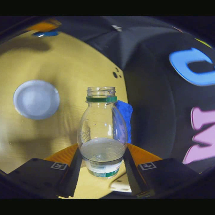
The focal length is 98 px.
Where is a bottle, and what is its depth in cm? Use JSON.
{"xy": [102, 131], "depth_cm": 9.9}
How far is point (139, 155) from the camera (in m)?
0.101
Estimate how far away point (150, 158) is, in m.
0.090
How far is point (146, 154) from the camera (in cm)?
10.0
